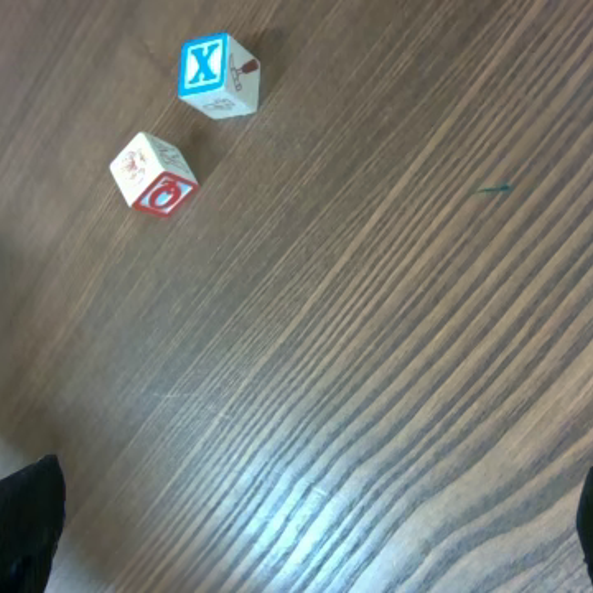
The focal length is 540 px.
The blue-marked cube at pixel (218, 65) is roughly 1.6 inches across.
The estimated depth of the blue-marked cube at pixel (218, 65) from the camera is 10.3 inches.
